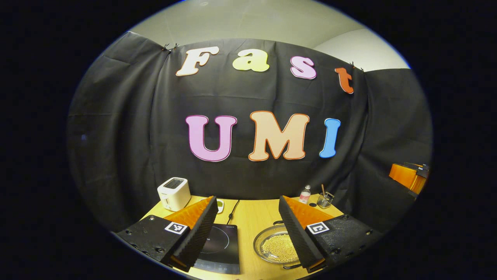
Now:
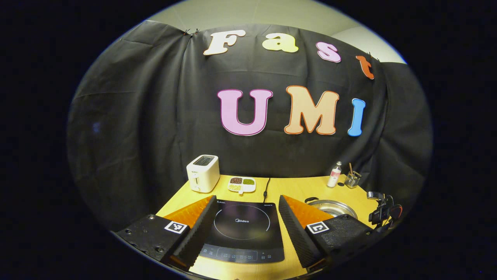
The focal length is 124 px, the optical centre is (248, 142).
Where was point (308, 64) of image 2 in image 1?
[278, 84]
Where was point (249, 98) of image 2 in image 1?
[214, 124]
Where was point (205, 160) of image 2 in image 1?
[176, 182]
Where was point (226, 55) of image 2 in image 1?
[196, 77]
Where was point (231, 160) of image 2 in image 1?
[201, 182]
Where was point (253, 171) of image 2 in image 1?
[222, 193]
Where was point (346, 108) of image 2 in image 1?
[318, 129]
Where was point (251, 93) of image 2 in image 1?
[216, 120]
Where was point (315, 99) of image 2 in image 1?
[281, 124]
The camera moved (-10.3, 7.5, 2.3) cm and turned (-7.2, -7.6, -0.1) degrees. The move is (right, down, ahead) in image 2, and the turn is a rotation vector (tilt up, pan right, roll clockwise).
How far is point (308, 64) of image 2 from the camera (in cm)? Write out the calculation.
Match in image 1: (278, 84)
Lens distortion: too large to triangulate
Depth ~ 52.9 cm
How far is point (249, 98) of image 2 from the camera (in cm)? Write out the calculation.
Match in image 1: (214, 124)
Lens distortion: too large to triangulate
Depth ~ 63.4 cm
